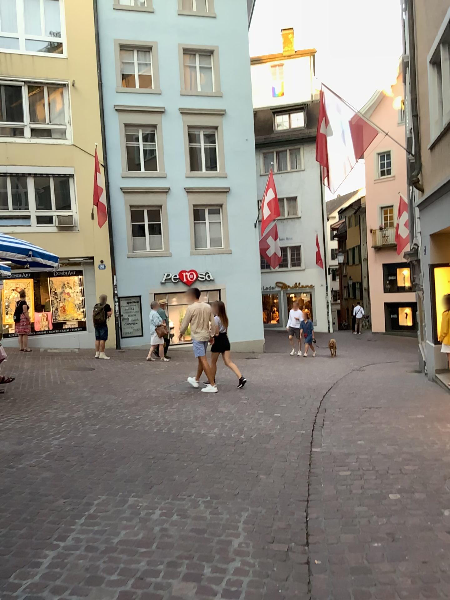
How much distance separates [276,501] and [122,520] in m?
1.07

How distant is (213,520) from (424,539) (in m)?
1.25

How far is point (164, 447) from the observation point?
184 inches

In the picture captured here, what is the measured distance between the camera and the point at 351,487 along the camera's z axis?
3691 millimetres

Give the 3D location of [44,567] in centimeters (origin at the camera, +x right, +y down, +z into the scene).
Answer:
(-93, 142, 259)

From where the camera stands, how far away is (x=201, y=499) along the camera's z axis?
3.50m

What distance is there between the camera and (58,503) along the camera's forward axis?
3.37 m

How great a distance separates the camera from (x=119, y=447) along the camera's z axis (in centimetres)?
463

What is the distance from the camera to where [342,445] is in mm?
4754

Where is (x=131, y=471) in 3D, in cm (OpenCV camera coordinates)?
(-75, 144, 403)

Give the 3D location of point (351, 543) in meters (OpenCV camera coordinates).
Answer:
(0.73, 1.43, 2.85)

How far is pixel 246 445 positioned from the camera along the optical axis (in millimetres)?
4809

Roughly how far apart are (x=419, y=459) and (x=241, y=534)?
6.56 feet

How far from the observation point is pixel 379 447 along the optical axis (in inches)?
182

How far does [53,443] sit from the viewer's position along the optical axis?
4.73 metres
